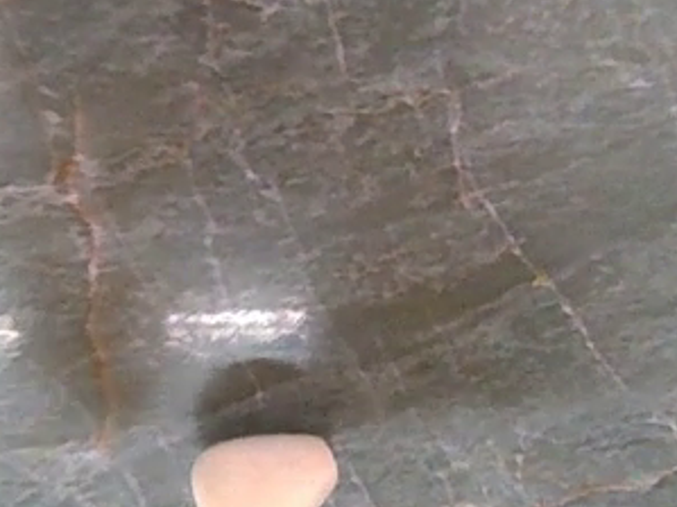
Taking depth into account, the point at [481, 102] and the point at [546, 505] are 0.054 metres apart.
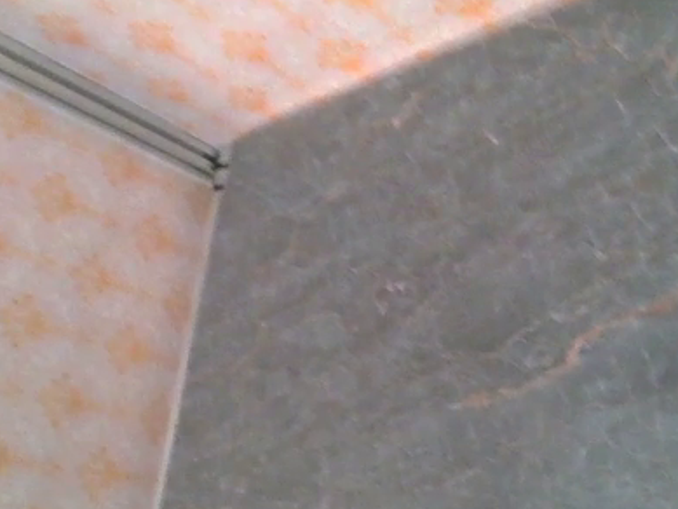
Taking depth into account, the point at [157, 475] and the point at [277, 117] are 0.419 metres apart.
